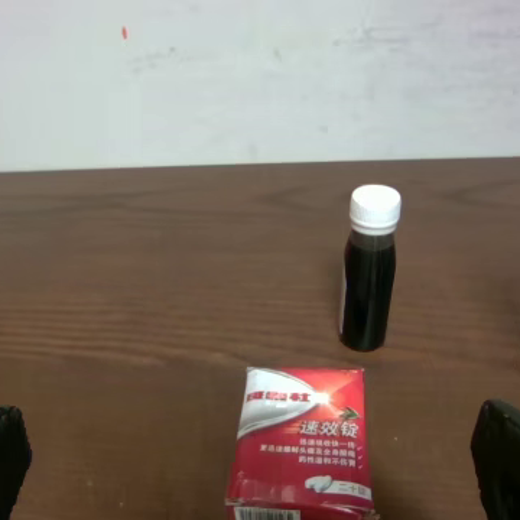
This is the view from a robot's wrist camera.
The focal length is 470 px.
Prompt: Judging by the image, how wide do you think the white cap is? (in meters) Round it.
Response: About 0.03 m, judging by the image.

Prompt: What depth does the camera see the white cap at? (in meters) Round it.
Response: Around 0.27 m.

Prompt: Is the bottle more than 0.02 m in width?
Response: yes

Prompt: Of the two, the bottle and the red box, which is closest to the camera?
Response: Pretty sure it's the red box.

